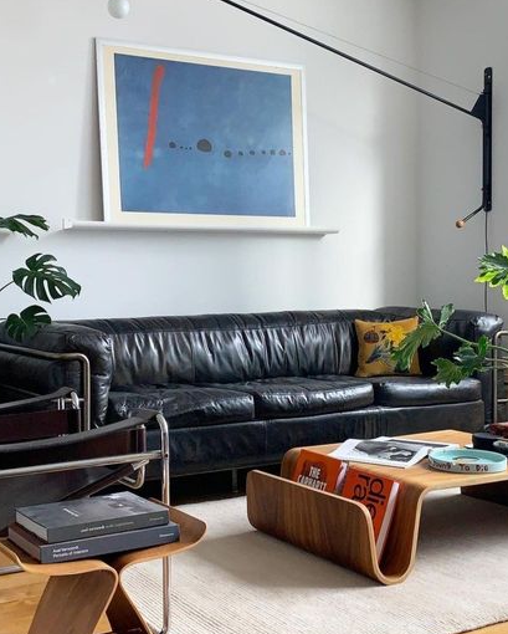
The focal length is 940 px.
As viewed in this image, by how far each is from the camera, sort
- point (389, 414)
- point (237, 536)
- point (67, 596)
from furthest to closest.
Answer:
point (389, 414) → point (237, 536) → point (67, 596)

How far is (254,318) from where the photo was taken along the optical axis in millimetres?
5110

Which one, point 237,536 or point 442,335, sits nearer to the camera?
point 237,536

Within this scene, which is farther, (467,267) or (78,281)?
(467,267)

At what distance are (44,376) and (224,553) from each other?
3.50ft

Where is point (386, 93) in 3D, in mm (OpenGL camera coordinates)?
(841, 1412, -5968)

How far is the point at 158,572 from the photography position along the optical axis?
3.10m

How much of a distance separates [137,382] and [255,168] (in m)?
1.51

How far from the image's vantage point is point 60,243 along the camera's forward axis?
15.9 ft

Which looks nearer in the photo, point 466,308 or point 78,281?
point 78,281

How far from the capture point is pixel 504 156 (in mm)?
5545

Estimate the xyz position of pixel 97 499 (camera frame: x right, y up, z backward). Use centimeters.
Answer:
(-38, -44, -228)

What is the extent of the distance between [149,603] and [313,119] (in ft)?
11.6

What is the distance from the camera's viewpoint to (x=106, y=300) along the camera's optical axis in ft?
16.3

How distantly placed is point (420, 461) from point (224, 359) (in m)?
1.69

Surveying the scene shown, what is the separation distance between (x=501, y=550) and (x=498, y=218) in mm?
2708

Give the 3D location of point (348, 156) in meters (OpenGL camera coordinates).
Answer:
(0.58, 0.99, -5.81)

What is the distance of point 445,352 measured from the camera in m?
5.21

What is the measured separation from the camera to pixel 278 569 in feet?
10.3

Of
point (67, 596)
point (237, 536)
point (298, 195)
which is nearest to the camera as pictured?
point (67, 596)

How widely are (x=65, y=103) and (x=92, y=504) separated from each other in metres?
3.09

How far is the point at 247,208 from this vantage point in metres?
5.33

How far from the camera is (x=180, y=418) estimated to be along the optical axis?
13.2 ft
